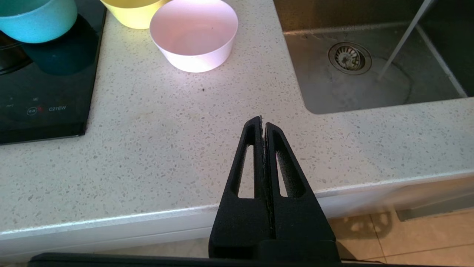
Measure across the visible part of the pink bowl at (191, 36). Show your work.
True size ≈ 11.5 cm
Endpoints: (151, 36), (234, 36)
Apparent size = 234 - 151 = 83 px
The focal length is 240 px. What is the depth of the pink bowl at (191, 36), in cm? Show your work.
Distance = focal length · true size / apparent size = 240 · 11.5 / 83 = 33.3 cm
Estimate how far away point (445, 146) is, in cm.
28.9
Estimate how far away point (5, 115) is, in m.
0.313
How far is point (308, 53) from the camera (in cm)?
60.2
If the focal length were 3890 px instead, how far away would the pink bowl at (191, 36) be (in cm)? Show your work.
Distance = focal length · true size / apparent size = 3890 · 11.5 / 83 = 539.0 cm
